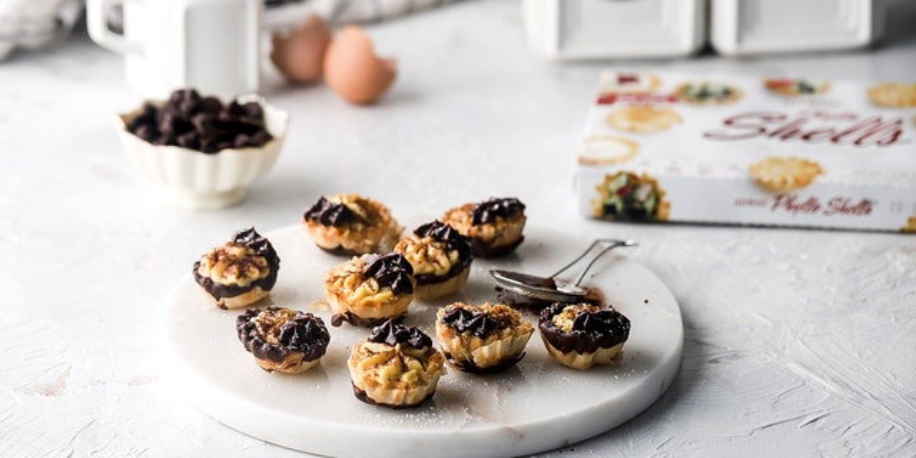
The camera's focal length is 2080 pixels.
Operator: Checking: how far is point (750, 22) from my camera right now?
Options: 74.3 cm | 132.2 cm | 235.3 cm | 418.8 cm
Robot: 132.2 cm
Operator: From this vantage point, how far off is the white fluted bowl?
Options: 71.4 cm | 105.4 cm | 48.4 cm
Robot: 105.4 cm
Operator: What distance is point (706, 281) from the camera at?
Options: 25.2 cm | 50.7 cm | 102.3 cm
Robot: 102.3 cm
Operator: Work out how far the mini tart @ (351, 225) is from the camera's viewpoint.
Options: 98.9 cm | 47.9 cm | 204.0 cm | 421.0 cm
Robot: 98.9 cm
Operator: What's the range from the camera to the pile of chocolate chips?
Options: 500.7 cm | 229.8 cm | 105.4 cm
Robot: 105.4 cm
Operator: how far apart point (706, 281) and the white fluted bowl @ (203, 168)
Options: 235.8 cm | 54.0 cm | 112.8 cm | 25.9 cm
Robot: 25.9 cm
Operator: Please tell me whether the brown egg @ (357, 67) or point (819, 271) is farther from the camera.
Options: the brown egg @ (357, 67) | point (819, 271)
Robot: the brown egg @ (357, 67)
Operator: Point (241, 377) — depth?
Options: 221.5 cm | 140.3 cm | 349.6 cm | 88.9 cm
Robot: 88.9 cm
